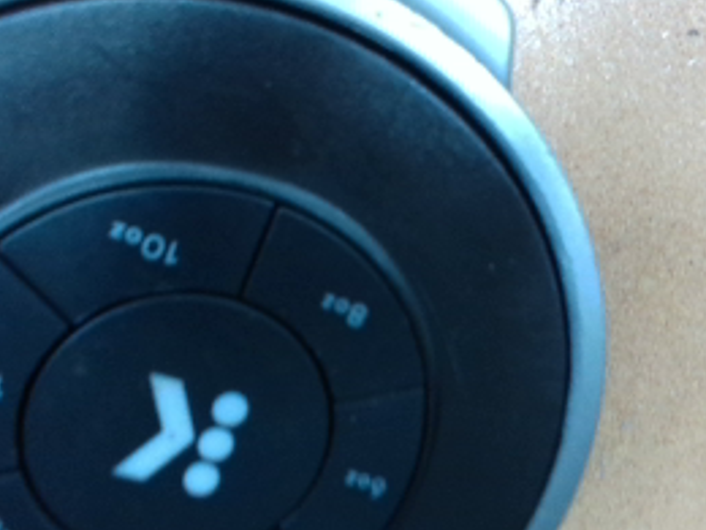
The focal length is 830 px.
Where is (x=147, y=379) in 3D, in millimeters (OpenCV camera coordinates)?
(-25, 14, 103)

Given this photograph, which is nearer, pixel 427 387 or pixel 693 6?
pixel 427 387

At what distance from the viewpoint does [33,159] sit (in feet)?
0.30

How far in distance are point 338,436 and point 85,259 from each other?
0.04 m

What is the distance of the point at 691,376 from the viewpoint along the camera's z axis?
19.80 inches

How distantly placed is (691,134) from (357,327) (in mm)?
398

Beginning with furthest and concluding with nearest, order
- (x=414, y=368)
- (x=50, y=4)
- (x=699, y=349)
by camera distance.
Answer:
(x=699, y=349)
(x=414, y=368)
(x=50, y=4)

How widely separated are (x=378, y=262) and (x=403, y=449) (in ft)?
0.09

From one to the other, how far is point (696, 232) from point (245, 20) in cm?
43.1

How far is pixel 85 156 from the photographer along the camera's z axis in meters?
0.09

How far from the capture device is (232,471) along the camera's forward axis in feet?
0.36

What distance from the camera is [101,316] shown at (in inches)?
3.92

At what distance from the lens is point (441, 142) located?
10.3cm

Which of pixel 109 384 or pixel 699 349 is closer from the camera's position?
pixel 109 384

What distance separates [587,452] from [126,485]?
0.07 metres

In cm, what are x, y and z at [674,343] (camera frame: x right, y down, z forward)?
(19.0, 4.7, 49.3)

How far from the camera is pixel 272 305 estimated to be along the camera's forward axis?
104mm

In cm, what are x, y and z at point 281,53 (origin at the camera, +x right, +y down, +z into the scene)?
(-0.8, -2.4, 9.5)

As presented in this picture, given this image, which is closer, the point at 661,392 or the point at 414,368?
the point at 414,368

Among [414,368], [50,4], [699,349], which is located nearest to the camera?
[50,4]

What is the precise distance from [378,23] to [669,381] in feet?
1.50

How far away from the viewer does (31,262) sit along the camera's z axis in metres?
0.10

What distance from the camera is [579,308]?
114 mm
